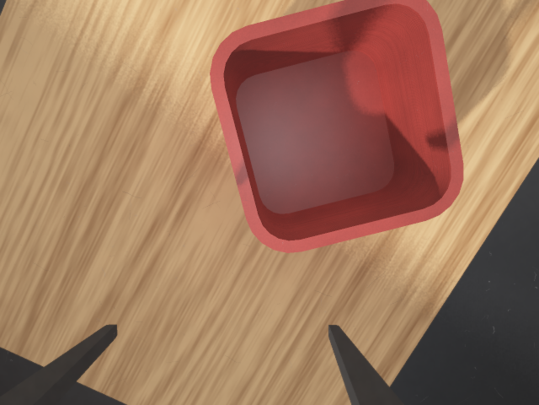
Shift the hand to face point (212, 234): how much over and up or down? 0.027 metres left; 0.011 metres up.
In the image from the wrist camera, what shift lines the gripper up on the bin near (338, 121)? 0.070 metres right; 0.099 metres up.
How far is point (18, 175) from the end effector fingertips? 0.224 metres.
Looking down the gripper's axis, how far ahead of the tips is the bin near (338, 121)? 0.130 metres.
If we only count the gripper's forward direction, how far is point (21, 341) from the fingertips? 0.136 metres.
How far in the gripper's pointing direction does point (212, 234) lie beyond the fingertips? 0.135 metres.
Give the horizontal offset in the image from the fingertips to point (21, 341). 0.187 metres left.
